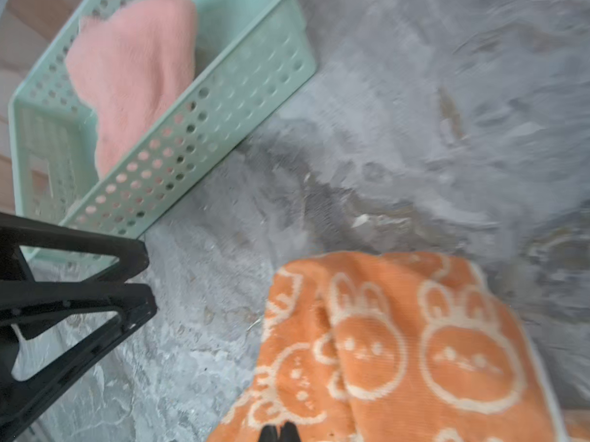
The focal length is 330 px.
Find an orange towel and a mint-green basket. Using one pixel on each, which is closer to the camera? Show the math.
Orange towel: at (402, 369), depth ≈ 18.0 cm
Mint-green basket: at (256, 63), depth ≈ 26.1 cm
Compare the depths: 18.0 < 26.1
Closer to the camera: orange towel
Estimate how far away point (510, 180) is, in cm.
20.9
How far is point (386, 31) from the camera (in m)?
0.28
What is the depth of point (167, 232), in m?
0.35
